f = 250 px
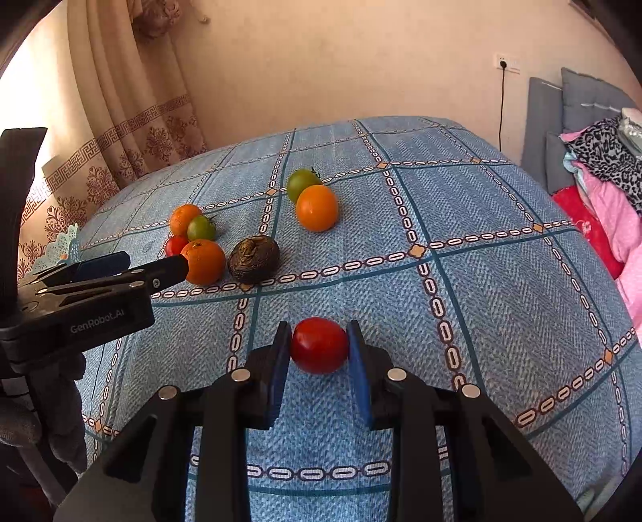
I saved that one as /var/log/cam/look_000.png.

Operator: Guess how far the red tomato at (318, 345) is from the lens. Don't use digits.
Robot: Four inches
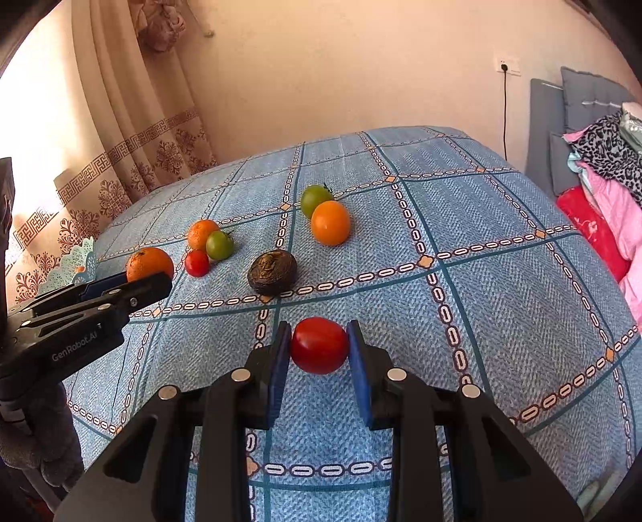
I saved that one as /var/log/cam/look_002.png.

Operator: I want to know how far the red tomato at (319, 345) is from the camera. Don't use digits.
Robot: Four inches
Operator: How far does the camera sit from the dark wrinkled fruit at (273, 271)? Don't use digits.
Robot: Seven inches
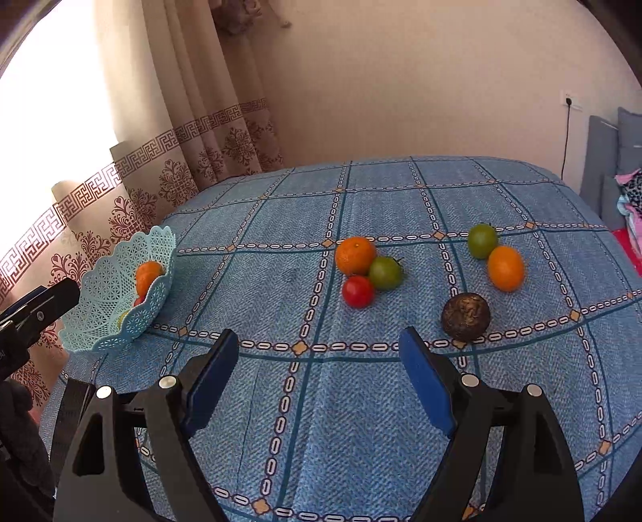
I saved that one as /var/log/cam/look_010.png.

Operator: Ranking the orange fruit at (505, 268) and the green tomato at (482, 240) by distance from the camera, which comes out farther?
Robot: The green tomato
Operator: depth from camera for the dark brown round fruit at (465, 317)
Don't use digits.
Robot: Six inches
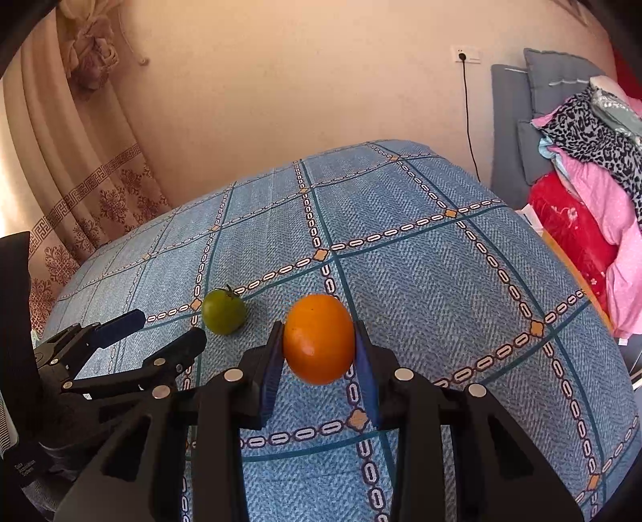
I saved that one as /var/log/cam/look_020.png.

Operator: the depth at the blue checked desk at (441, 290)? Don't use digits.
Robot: Six inches
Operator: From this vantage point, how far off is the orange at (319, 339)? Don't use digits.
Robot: Four inches
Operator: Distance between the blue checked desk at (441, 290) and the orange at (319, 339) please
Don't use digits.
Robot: Four inches
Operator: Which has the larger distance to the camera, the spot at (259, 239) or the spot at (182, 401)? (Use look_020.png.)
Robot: The spot at (259, 239)
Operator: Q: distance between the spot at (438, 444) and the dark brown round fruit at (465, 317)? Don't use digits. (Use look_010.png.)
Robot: Four inches
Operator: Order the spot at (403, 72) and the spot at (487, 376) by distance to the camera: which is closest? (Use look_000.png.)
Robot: The spot at (487, 376)
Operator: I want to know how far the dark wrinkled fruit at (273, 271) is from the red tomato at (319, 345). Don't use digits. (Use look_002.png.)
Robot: Four inches
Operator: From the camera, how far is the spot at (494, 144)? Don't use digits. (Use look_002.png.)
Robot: Thirty-seven inches
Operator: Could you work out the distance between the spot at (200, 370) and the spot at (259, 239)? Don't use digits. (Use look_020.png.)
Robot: Six inches
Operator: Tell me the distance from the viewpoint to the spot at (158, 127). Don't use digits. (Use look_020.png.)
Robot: Thirty inches
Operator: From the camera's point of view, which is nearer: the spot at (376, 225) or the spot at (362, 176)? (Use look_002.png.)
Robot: The spot at (376, 225)
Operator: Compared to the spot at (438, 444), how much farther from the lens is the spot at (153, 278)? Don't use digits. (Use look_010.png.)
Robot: Five inches
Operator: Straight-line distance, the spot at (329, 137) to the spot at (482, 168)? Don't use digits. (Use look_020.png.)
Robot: Thirty-four inches
